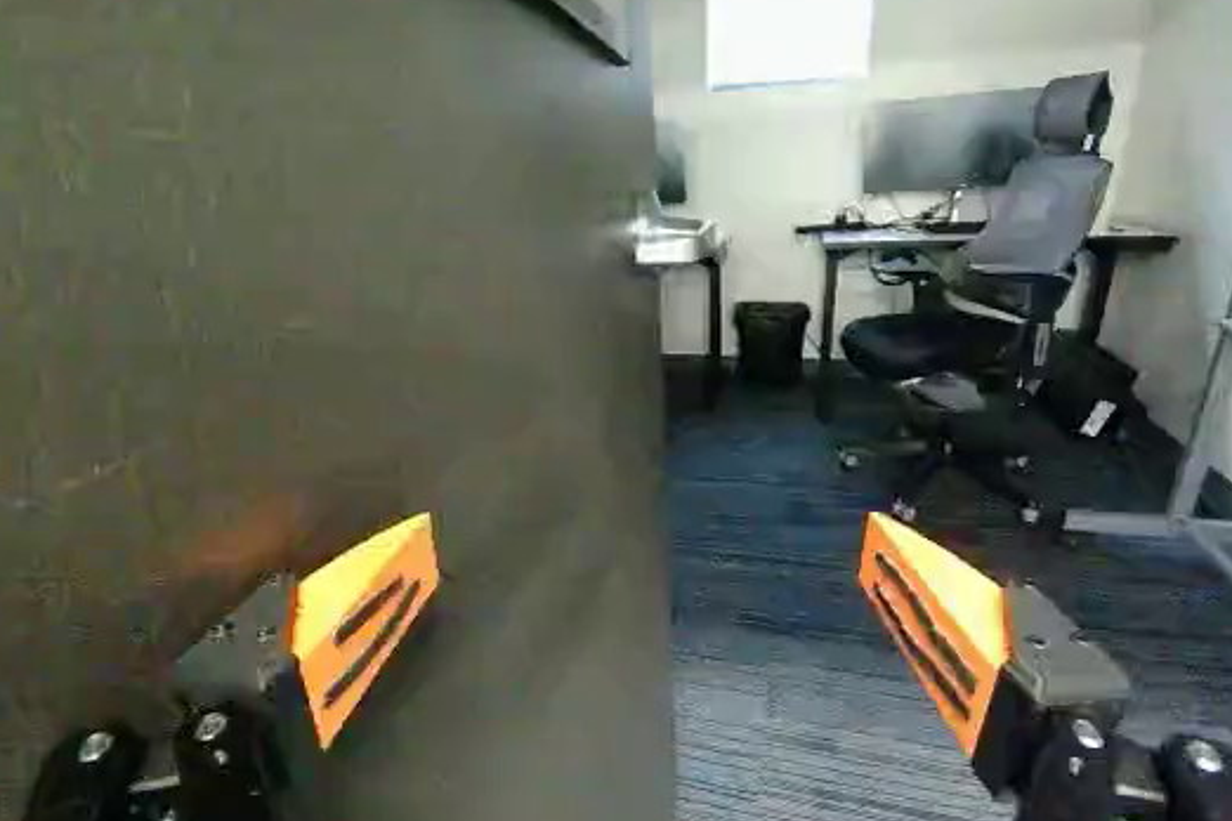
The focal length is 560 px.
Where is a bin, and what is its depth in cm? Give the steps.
Position in the image: (772, 343)
Edges: (738, 342), (801, 346)
Size in the image = √((801 − 738)² + (346 − 342)²) = 63 px
Real size ≈ 31.5 cm
Depth = focal length × real size / size in the image = 560 × 31.5 / 63 = 280.0 cm
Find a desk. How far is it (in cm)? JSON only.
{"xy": [1134, 241], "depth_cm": 207.9}
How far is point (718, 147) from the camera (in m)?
2.765
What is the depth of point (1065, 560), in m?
1.526
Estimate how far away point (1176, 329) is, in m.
2.004
